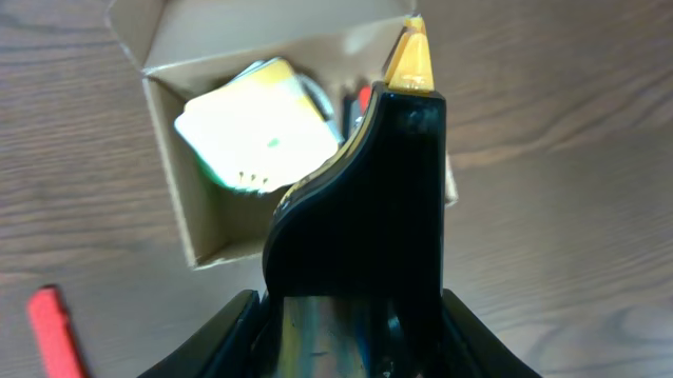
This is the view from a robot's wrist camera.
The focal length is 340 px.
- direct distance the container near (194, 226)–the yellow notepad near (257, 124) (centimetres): 8.6
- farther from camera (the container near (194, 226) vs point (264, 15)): point (264, 15)
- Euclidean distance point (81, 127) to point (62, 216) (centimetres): 8.6
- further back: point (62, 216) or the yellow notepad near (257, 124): point (62, 216)
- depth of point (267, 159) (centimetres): 23.2
